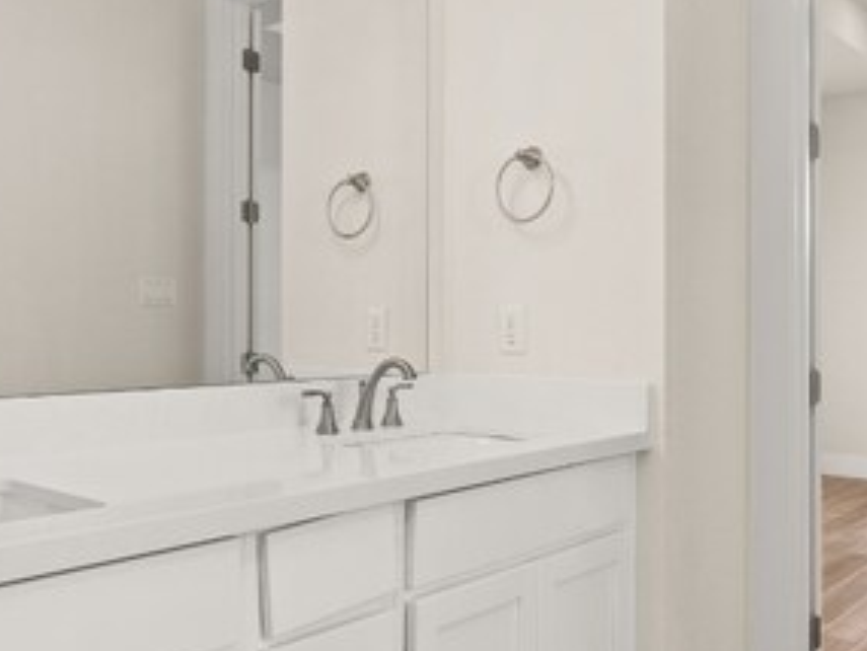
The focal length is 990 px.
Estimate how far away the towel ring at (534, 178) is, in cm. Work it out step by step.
Endpoints: (525, 146), (525, 226)
Physical span ≈ 18.0 cm
Apparent span = 226 - 146 = 80 px
Depth = focal length × physical span / apparent span = 990 × 18.0 / 80 = 222.8 cm
